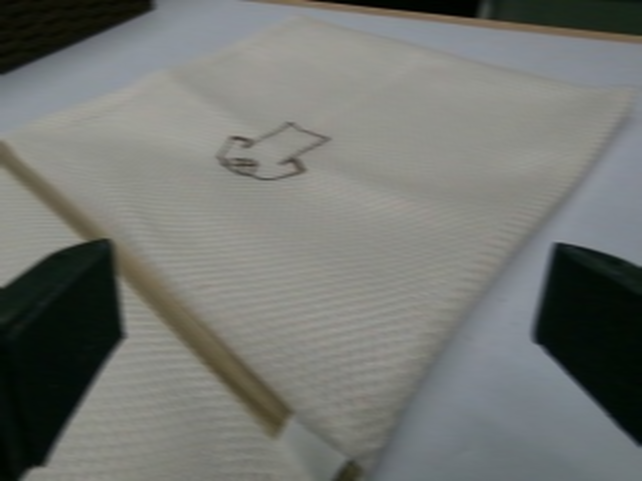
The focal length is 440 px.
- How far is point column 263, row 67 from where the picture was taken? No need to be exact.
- 14 in
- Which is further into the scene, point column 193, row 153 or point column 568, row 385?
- point column 193, row 153
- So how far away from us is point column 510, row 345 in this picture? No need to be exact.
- 7 in
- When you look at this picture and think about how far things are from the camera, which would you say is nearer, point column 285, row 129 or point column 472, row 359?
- point column 472, row 359
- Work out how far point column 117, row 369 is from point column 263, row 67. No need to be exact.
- 11 in
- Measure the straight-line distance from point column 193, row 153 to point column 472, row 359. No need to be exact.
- 8 in
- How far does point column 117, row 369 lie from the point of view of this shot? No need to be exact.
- 6 in
